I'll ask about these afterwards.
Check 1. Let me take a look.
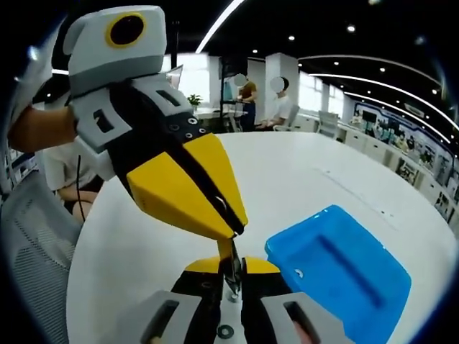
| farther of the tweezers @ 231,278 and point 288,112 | point 288,112 |
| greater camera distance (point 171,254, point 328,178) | point 328,178 |
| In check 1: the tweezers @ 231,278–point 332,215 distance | 6in |
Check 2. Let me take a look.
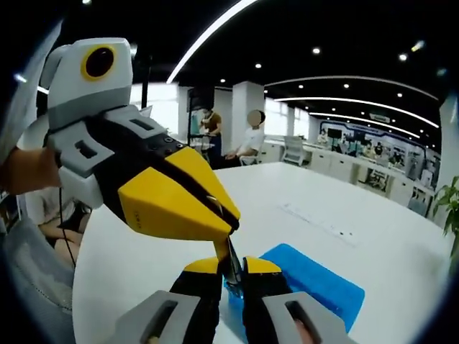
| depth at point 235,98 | 154in |
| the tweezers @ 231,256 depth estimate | 3in |
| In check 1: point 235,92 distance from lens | 71in |
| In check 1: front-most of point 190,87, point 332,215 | point 332,215 |
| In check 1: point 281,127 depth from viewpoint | 75in |
